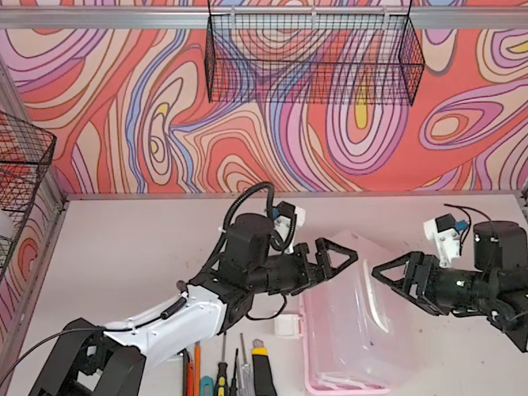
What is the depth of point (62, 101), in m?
1.07
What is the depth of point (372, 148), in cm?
119.4
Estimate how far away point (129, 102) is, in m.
1.08
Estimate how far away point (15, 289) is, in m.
1.08
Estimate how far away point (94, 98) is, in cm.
107.4
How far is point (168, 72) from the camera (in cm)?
103.8
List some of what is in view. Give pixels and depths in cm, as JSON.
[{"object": "black yellow screwdriver", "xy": [221, 386], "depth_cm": 89.7}]
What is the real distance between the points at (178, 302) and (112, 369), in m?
0.14
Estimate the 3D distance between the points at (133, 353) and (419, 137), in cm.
90.7
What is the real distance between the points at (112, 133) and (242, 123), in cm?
30.2
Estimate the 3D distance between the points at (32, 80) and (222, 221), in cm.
62.3
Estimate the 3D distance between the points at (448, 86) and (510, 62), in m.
0.13
